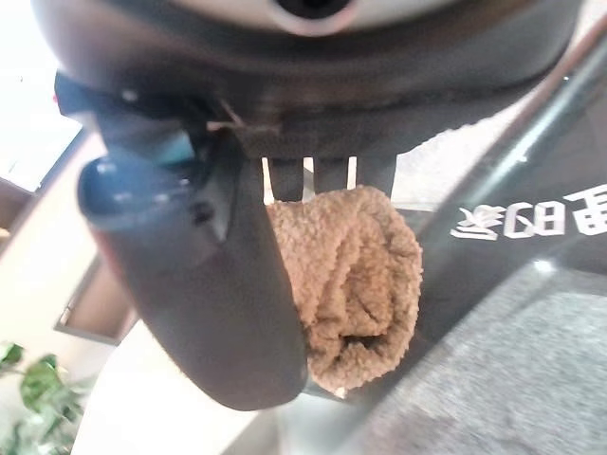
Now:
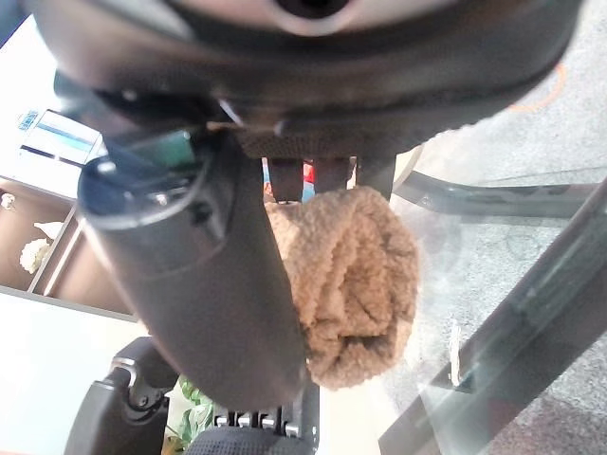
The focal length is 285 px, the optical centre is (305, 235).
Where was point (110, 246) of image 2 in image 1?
on the gripper
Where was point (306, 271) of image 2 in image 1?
moved
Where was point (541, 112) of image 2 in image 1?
[432, 153]
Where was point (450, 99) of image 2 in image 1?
on the gripper
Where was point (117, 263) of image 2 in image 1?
on the gripper
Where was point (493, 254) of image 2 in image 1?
hidden
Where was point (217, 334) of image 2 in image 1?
on the gripper
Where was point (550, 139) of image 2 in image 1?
[435, 178]
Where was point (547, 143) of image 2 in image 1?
[433, 181]
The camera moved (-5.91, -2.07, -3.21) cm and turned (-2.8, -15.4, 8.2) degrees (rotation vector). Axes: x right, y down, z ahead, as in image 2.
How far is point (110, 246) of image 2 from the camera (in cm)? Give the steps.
In image 1: it moves with the camera, so can't triangulate
Depth by eye ≈ 5.5 cm
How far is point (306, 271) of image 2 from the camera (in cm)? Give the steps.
In image 1: it moved, so can't triangulate
Depth by eye ≈ 8.5 cm
